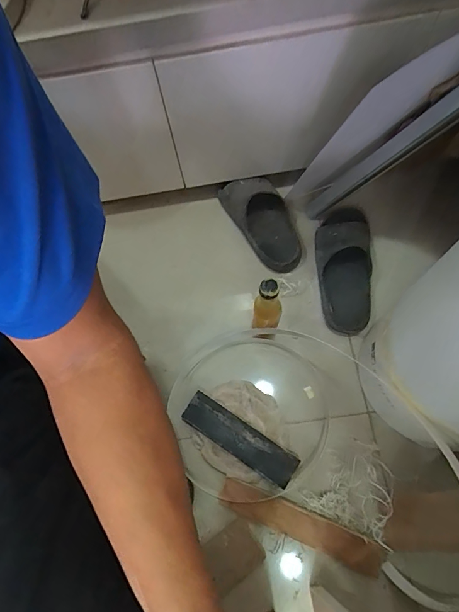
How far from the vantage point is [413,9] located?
0.522 m

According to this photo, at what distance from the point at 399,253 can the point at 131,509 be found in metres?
0.697

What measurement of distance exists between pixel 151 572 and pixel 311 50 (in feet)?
2.142

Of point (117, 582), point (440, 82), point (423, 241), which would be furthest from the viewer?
point (423, 241)

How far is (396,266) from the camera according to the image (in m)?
0.781

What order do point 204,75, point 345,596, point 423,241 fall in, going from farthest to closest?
point 423,241, point 204,75, point 345,596

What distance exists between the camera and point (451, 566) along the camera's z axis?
0.598m

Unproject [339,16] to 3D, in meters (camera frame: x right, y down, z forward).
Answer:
(0.154, -0.407, 0.541)

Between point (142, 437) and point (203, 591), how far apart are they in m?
0.112

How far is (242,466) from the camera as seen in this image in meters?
0.672

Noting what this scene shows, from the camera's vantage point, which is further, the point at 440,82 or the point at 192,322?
the point at 192,322

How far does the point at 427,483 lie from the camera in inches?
22.35

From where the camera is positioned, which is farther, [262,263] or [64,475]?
[262,263]

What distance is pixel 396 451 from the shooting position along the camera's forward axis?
697 millimetres

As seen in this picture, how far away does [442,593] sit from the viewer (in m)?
0.597

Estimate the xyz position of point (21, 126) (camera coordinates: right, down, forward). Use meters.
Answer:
(-0.093, -0.080, 0.168)

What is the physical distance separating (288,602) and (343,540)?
5.53 inches

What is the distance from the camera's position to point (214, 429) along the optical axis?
2.234ft

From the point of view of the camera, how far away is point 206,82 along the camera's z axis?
0.745 m

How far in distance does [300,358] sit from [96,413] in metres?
0.518

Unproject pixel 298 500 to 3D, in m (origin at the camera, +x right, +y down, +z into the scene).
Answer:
(0.120, 0.337, 0.653)

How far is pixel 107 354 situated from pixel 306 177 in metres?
0.653

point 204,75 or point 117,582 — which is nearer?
point 117,582
